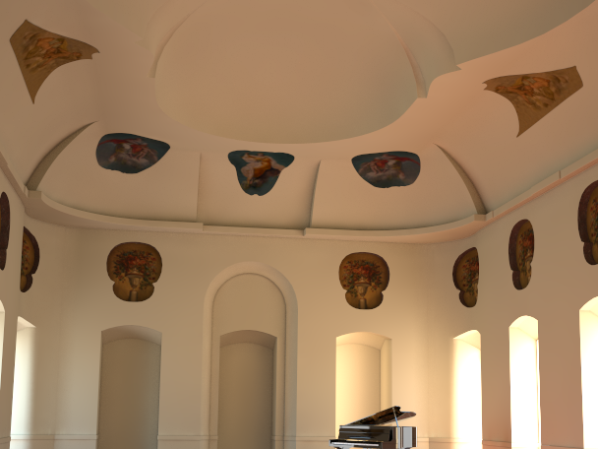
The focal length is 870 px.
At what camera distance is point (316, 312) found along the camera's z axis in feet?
65.4

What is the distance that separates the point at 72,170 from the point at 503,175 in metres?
8.69

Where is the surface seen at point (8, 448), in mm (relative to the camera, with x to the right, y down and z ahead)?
(-5568, 4284, 16505)

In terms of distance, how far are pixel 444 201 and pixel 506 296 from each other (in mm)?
2851

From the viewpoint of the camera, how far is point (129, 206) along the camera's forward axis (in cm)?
1925

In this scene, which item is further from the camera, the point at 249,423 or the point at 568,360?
the point at 249,423

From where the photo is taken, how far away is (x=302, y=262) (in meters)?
20.1

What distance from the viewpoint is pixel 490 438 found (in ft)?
58.3

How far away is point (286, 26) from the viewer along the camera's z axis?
16151mm

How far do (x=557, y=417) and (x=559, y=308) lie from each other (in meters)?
1.89

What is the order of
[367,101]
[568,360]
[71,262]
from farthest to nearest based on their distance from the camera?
[71,262] > [367,101] > [568,360]

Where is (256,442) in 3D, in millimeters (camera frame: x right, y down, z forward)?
(-1000, 5087, 20092)

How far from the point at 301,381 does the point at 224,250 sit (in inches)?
136

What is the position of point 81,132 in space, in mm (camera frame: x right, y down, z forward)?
(-4193, -1760, 16996)

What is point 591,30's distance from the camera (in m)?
12.5

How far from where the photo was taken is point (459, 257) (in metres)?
20.2

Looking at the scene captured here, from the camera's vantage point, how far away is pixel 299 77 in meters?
17.6

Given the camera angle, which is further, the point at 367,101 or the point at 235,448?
the point at 235,448

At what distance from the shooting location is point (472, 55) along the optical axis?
1384 centimetres

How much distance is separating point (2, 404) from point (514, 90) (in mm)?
10571

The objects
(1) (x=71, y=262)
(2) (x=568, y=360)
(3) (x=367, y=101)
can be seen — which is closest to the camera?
(2) (x=568, y=360)

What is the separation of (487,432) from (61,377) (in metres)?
9.17

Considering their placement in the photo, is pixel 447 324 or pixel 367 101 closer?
pixel 367 101
